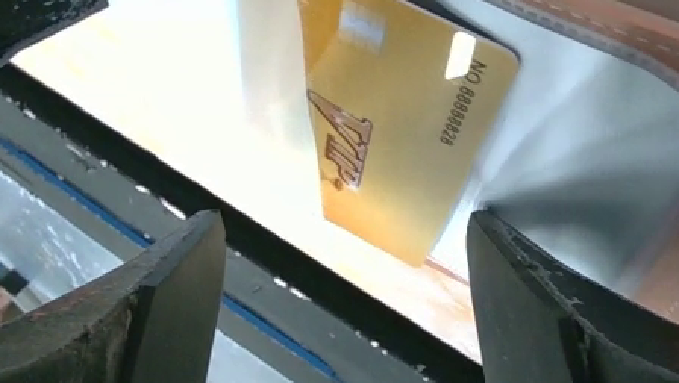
From where this photo was taken, how far away is point (534, 140)? Answer in a sentence.
Answer: Point (534, 140) sits 11.3 cm from the camera.
How much further from the camera does point (334, 268) appear to be than point (547, 258)? Answer in a sentence.
Answer: With point (547, 258) set to zero depth, point (334, 268) sits at 12.0 cm.
How far is point (47, 227) from where the picture was taken? Answer in a sentence.
Answer: The estimated depth of point (47, 227) from the camera is 47.6 cm.
